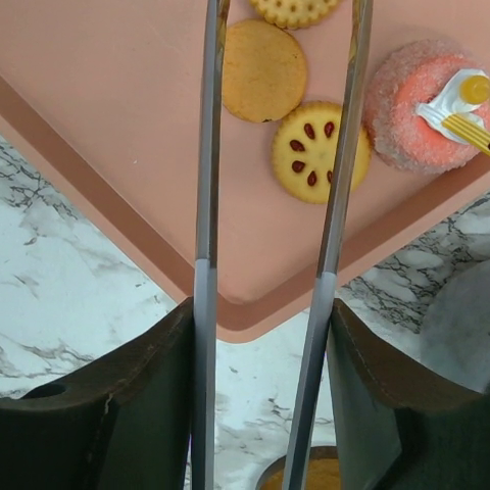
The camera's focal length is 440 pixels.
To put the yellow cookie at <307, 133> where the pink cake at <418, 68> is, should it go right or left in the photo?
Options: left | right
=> right
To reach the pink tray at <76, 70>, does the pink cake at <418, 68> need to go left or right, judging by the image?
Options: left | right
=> left
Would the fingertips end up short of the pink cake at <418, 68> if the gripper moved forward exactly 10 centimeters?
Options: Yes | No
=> No
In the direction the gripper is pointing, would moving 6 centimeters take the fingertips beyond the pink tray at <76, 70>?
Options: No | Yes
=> No
